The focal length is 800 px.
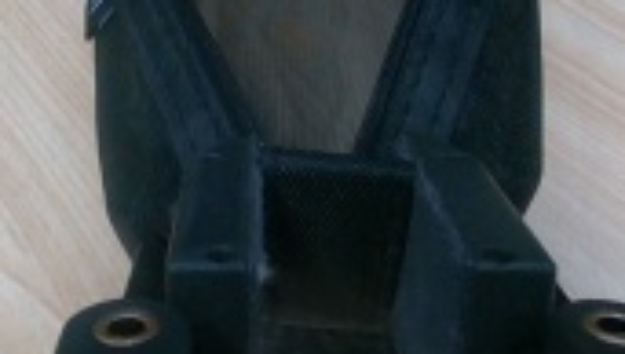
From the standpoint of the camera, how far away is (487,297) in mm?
77

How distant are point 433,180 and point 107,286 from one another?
0.11 m

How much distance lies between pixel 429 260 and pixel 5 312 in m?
0.12

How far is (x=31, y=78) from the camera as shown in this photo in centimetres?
21.5

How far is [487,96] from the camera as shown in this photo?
0.407ft

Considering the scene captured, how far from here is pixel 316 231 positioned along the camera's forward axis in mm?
96

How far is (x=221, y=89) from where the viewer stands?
10.9cm

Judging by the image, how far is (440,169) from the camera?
9.5 centimetres

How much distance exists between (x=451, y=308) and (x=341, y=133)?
0.396ft

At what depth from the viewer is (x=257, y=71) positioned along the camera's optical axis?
20.9 cm

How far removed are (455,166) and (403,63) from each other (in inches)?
0.97

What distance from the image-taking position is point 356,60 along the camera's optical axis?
0.695ft

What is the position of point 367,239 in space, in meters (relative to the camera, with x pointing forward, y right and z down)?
(0.097, 0.006, 0.007)

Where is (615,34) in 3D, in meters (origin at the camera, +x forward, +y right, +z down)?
(0.219, 0.081, -0.038)

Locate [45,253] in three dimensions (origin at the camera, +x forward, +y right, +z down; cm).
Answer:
(18.2, -6.3, 1.8)

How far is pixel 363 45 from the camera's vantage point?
21.5 cm

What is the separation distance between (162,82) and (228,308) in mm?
49
